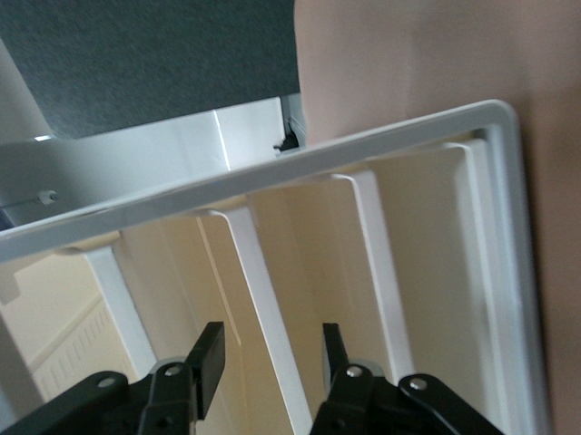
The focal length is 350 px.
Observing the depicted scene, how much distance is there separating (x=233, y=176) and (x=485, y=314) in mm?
178

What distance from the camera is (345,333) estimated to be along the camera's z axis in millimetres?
356

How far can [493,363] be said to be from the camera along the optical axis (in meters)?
0.225

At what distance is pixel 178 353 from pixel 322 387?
0.108 meters

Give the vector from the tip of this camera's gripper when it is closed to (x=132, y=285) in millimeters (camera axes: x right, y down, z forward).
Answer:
(-70, -30, 9)

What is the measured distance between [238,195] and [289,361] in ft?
0.314

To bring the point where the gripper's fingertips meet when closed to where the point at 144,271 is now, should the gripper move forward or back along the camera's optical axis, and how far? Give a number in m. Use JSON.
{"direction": "forward", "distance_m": 0.035}

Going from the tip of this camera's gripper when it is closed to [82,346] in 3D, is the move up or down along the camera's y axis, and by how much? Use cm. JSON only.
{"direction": "down", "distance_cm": 2.5}

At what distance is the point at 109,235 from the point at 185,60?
2.611 metres

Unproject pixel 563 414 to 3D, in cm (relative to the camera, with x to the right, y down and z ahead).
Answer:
(16.5, 11.8, 21.4)

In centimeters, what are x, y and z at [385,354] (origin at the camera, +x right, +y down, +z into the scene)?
(5.4, 7.9, 20.7)

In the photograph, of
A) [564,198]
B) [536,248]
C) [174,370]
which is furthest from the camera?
[536,248]

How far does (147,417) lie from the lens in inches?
3.40

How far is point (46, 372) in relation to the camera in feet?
0.635

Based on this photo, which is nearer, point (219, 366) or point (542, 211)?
point (219, 366)

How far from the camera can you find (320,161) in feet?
0.550

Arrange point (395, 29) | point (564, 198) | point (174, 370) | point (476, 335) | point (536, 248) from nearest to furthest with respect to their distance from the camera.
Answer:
1. point (174, 370)
2. point (564, 198)
3. point (536, 248)
4. point (476, 335)
5. point (395, 29)

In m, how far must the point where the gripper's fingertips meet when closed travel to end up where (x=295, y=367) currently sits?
0.037

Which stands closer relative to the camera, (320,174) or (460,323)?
(320,174)

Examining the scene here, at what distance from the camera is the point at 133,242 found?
0.192 m

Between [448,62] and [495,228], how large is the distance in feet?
0.384

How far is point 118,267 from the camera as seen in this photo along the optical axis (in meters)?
0.165

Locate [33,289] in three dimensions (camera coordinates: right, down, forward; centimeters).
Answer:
(-14.9, 3.9, 20.0)

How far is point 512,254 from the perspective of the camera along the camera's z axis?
19.5 cm

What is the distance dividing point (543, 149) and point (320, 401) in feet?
0.682

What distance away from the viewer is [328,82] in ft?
1.535
